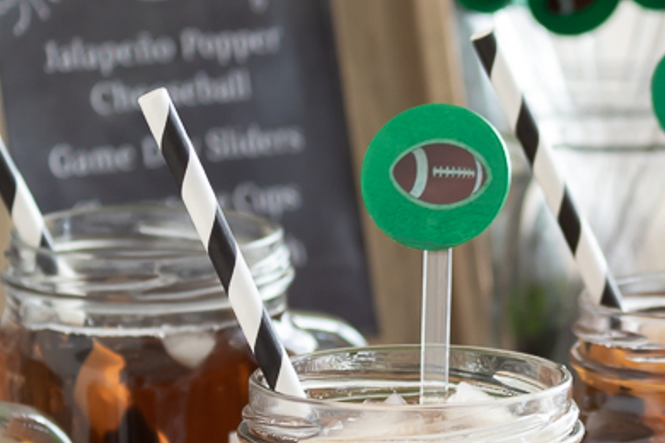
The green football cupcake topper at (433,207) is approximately 3 cm in width.
